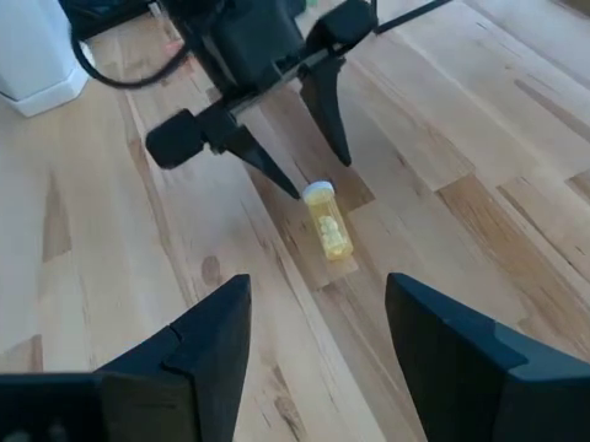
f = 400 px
**Looking at this photo, would you say pixel (x=62, y=274) is nearer to the camera than pixel (x=304, y=409)?
(1) No (2) Yes**
1

**Estimate how far from the lens pixel (x=435, y=194) is.
(1) 72 millimeters (2) 33 millimeters (3) 338 millimeters (4) 156 millimeters**
3

**closer to camera: pixel (x=298, y=413) or pixel (x=159, y=253)?
(1) pixel (x=159, y=253) (2) pixel (x=298, y=413)**
2

**nearer the camera? pixel (x=251, y=418) or pixel (x=122, y=30)
(1) pixel (x=251, y=418) (2) pixel (x=122, y=30)**
1

**distance from pixel (x=435, y=194) to pixel (x=122, y=30)?
(1) 495 millimeters (2) 263 millimeters**
1

**Find the real distance, not the image one, between pixel (x=159, y=253) and pixel (x=304, y=409).
(1) 46 millimeters (2) 182 millimeters (3) 115 millimeters (4) 72 millimeters**
2

